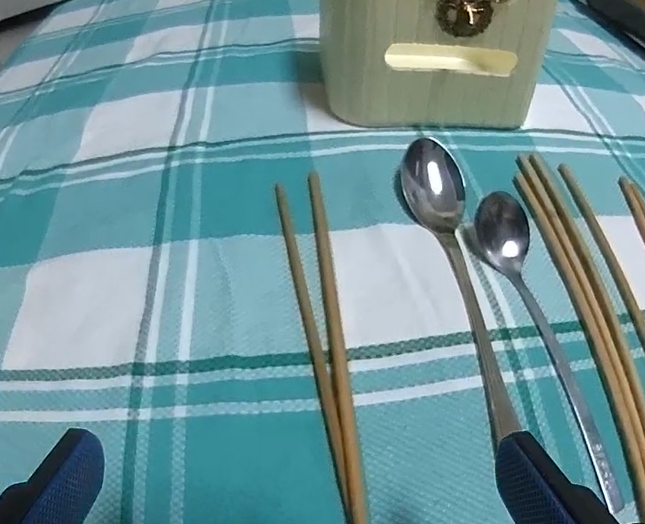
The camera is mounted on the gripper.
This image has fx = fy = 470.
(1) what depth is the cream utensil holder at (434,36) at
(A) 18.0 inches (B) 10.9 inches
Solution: (B) 10.9 inches
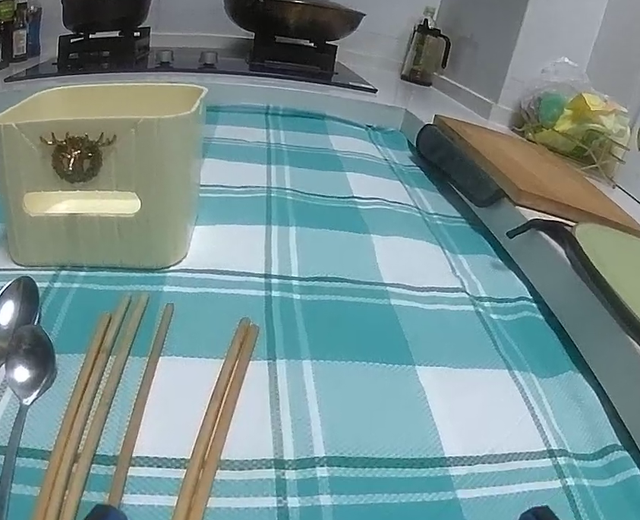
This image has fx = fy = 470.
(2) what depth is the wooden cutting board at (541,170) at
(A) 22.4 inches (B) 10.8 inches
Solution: (A) 22.4 inches
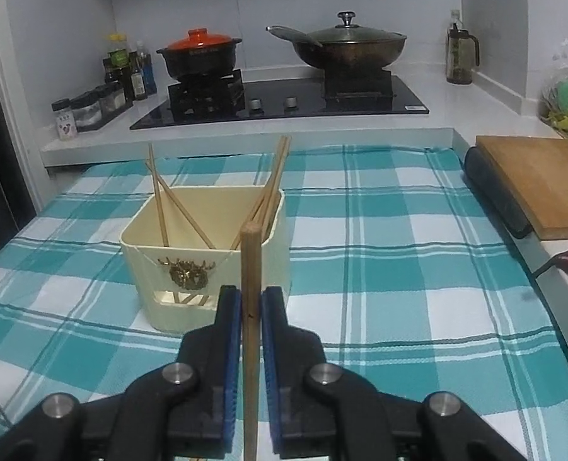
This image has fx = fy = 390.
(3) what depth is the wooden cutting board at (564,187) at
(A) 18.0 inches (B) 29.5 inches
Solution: (A) 18.0 inches
